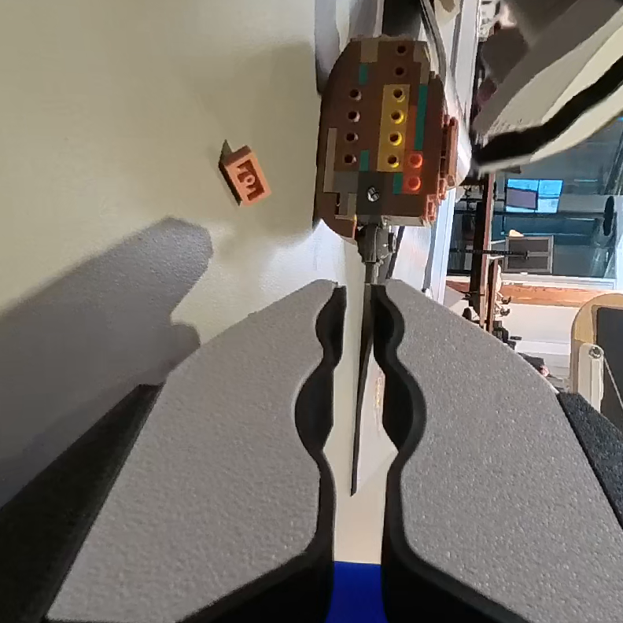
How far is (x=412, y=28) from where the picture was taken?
39.7 centimetres

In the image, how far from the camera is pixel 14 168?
0.096 m

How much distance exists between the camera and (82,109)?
110 mm

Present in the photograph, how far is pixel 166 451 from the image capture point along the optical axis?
0.085 meters

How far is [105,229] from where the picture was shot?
11.8 cm

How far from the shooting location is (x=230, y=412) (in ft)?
0.302

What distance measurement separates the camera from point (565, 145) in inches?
9.56

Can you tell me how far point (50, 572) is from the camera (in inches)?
2.77

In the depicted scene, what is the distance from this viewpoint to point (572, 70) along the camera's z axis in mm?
199
